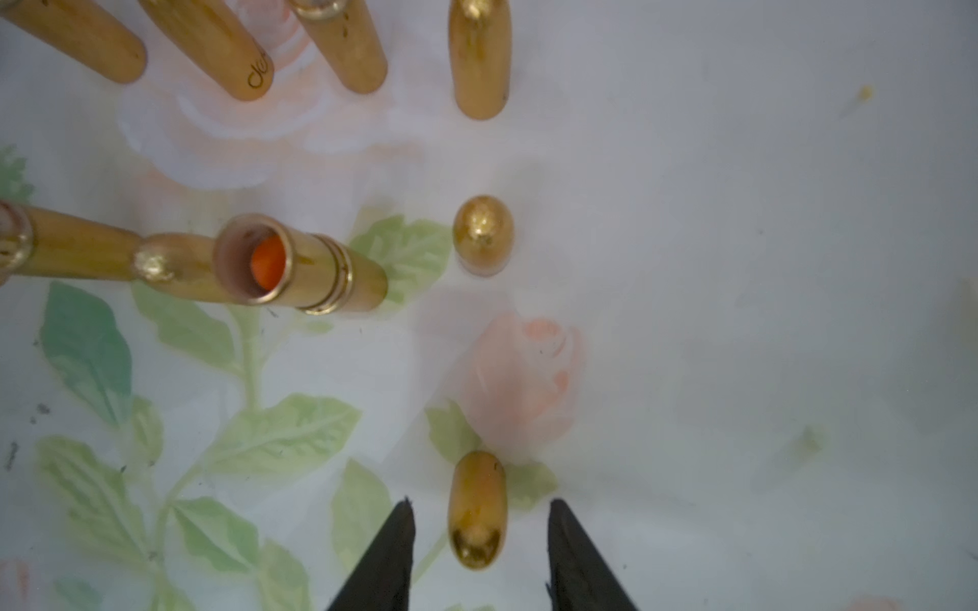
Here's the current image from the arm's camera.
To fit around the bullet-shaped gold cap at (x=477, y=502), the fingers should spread 2 cm.
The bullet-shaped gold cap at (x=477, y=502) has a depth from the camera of 10 cm.
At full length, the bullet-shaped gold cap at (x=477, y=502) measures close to 4 cm.
